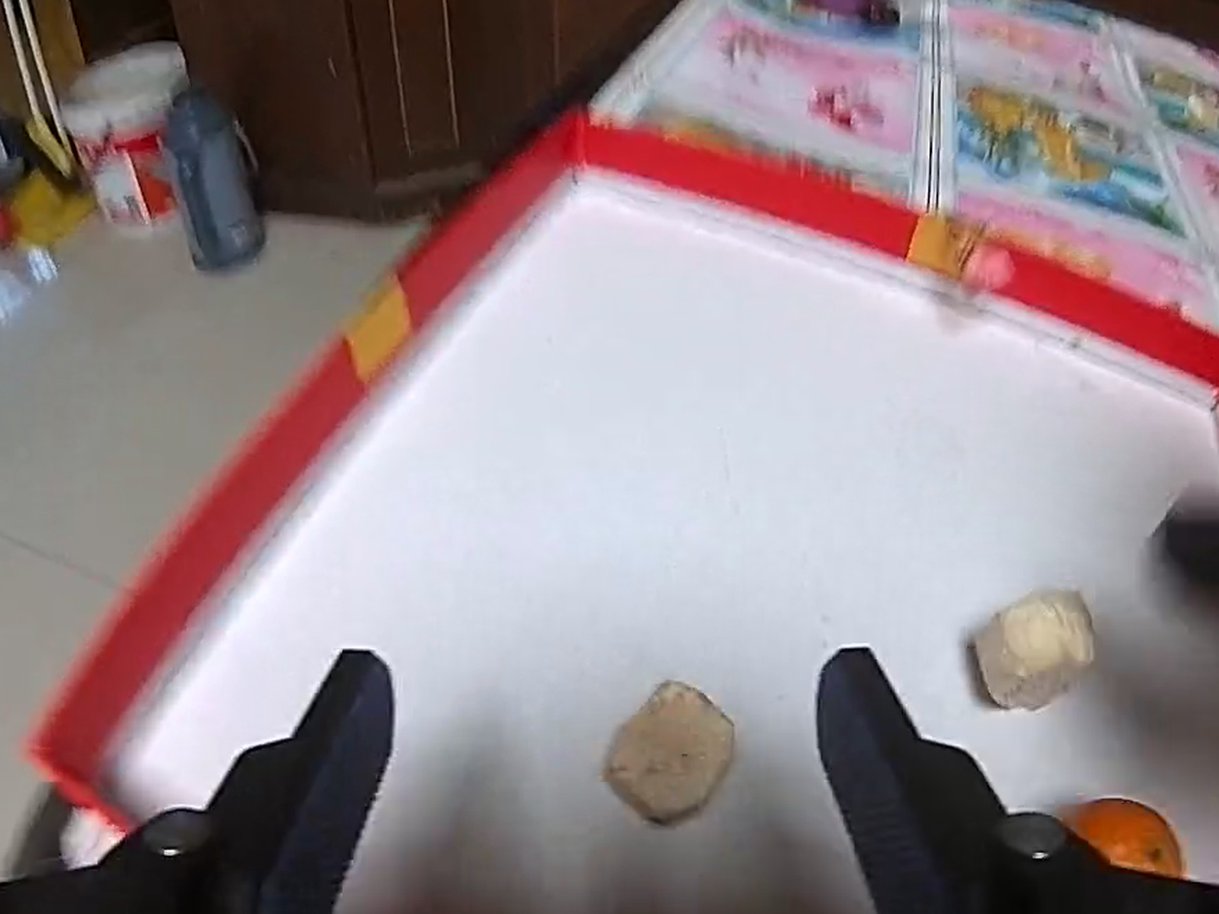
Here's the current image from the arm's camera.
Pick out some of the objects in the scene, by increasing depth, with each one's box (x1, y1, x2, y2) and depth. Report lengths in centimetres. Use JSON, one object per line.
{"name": "orange fruit", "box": [1065, 797, 1184, 878], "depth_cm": 12.5}
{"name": "beige stone", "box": [603, 682, 735, 825], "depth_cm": 14.8}
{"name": "beige stone", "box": [971, 590, 1097, 709], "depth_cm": 15.7}
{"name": "blue plastic water jug", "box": [163, 86, 266, 271], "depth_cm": 135.9}
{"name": "white red bucket", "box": [61, 43, 186, 231], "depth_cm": 137.2}

